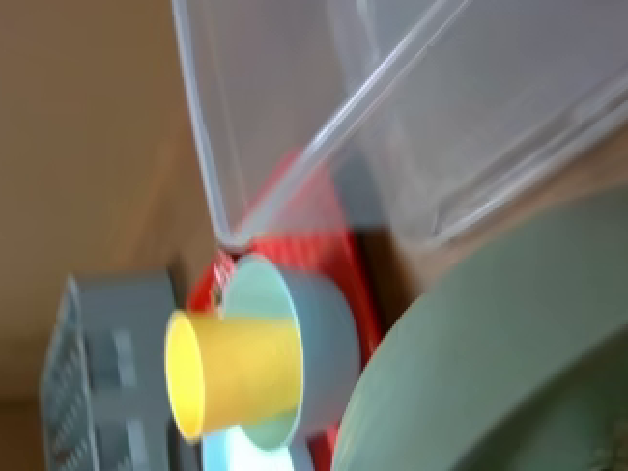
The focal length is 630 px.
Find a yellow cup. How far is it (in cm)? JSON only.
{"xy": [232, 356], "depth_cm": 35.7}
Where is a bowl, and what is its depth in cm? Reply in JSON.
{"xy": [327, 331], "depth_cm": 34.7}
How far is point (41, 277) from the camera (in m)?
0.92
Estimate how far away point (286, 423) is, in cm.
37.8
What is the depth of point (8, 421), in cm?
110.6
